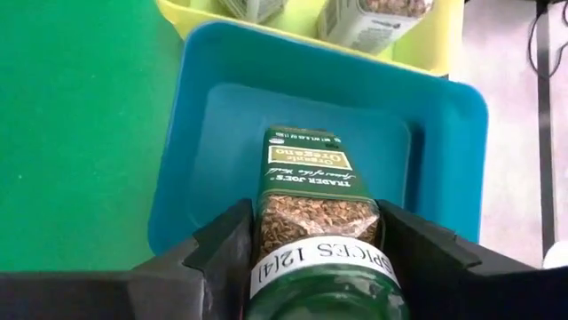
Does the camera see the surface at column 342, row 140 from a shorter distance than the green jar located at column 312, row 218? No
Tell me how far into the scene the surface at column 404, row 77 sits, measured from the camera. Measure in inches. About 6.8 inches
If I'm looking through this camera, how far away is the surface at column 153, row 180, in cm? About 19.6 centimetres
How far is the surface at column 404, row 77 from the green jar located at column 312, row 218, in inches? About 5.1 inches
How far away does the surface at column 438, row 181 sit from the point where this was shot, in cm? About 20.6 centimetres
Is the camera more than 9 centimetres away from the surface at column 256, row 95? Yes
